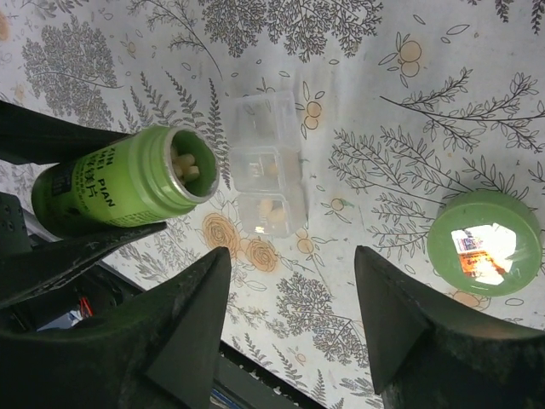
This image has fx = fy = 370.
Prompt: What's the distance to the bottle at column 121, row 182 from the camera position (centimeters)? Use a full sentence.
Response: In camera coordinates, the bottle at column 121, row 182 has a depth of 18.5 cm.

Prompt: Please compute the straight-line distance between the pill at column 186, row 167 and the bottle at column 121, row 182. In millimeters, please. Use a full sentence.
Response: Measured in 3D, the distance from the pill at column 186, row 167 to the bottle at column 121, row 182 is 33 mm.

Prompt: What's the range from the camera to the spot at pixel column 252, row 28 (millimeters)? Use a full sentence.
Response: The camera is separated from the spot at pixel column 252, row 28 by 221 mm.

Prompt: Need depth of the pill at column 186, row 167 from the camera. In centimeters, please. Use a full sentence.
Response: From the viewpoint of this photo, the pill at column 186, row 167 is 19.8 cm away.

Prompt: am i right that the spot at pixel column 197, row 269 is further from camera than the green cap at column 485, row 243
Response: No

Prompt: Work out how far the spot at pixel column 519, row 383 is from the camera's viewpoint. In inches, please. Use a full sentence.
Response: The spot at pixel column 519, row 383 lies at roughly 1.7 in from the camera.

